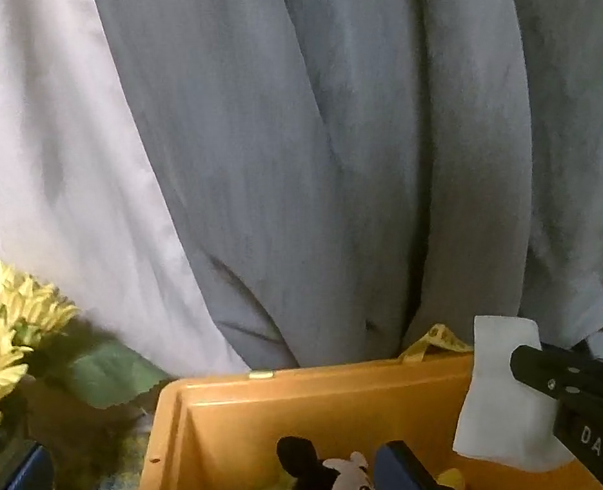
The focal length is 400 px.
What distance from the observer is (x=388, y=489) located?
9.1cm

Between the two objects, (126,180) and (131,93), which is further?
(126,180)

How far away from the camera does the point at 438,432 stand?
331 millimetres

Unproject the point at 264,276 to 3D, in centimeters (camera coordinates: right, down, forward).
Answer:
(-2.9, 2.5, 31.4)

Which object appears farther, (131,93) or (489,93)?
(131,93)

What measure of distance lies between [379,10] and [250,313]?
0.307 meters

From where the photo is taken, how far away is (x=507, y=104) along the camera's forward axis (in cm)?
27.6

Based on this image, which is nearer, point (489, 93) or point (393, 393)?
point (489, 93)

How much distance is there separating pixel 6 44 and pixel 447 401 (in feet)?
1.593

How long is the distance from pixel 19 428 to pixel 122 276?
0.157m

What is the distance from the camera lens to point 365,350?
1.164 ft

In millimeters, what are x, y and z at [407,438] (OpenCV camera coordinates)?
(105, 169, 326)

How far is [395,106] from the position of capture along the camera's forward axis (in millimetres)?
294

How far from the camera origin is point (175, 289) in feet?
1.213

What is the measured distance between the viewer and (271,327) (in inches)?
15.01

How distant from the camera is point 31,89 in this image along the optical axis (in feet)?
0.825

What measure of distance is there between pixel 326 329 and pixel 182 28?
0.267 m

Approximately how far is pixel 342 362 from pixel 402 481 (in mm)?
266

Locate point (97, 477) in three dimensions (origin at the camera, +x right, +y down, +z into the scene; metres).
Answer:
(-0.195, 0.224, 0.301)

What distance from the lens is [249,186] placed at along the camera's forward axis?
283 mm

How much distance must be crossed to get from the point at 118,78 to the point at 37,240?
16.5 cm
